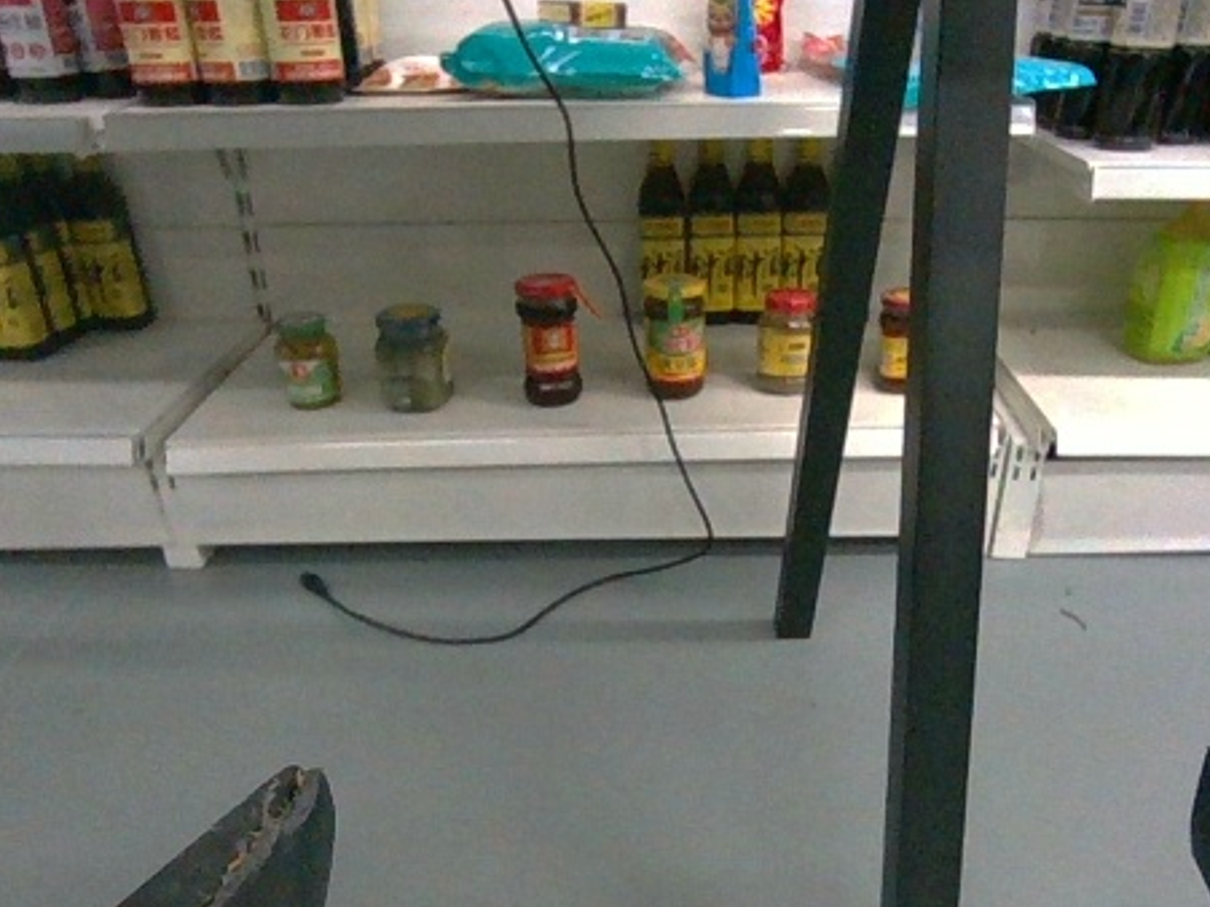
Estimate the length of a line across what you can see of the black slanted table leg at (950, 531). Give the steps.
Real span ≈ 3.9 cm
Edges: (902, 528), (982, 533)
Span in the image = √((982 - 902)² + (533 - 528)²) = 80 px
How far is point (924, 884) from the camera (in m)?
0.584
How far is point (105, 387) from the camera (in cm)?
125.4
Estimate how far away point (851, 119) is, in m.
0.739
